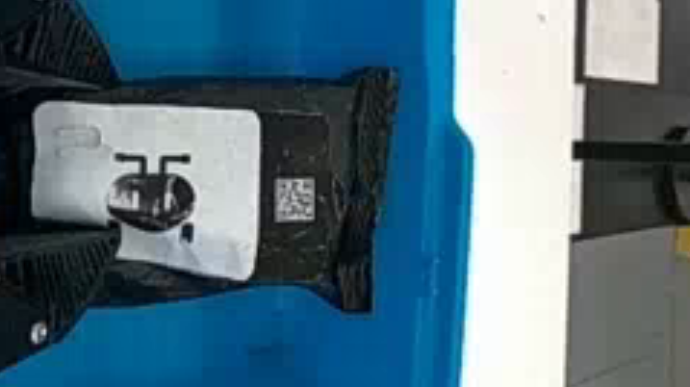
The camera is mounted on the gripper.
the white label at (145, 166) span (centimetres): 6.5
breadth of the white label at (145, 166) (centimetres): 4.5
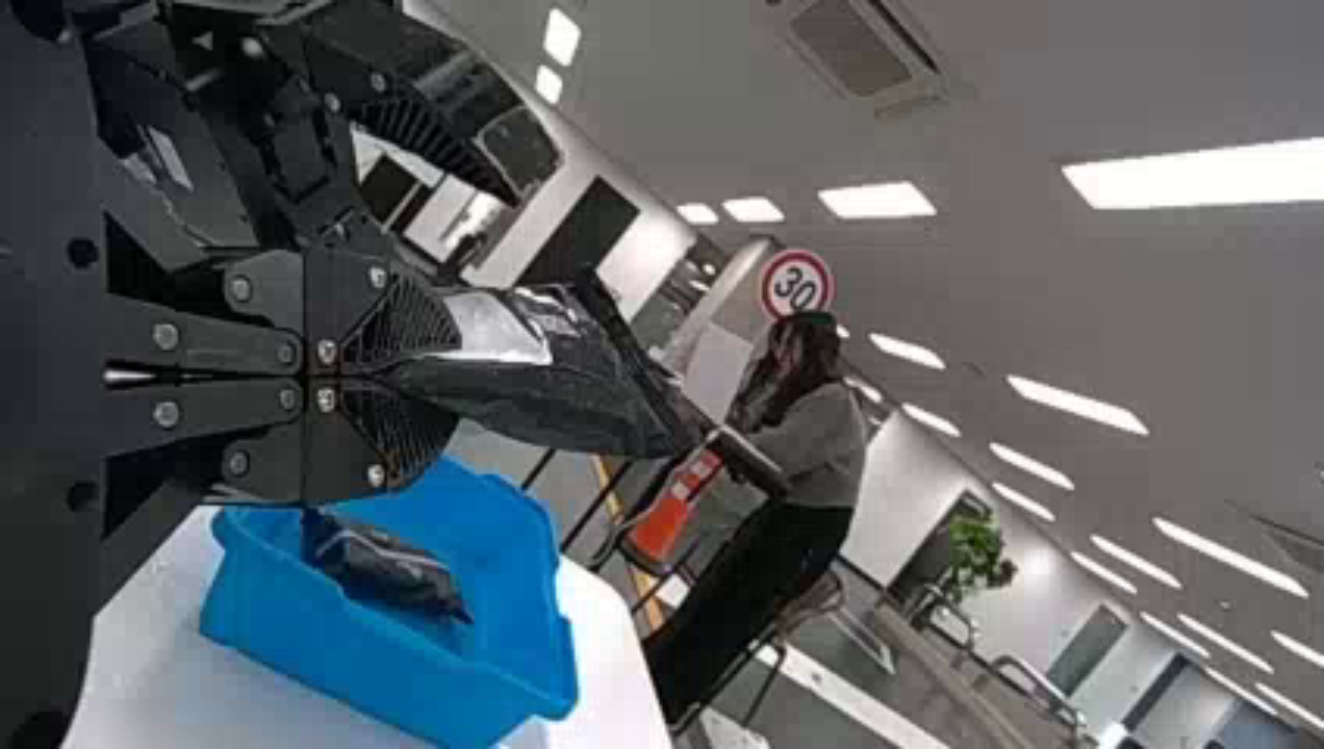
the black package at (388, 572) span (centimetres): 11.9
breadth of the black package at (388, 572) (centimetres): 4.3
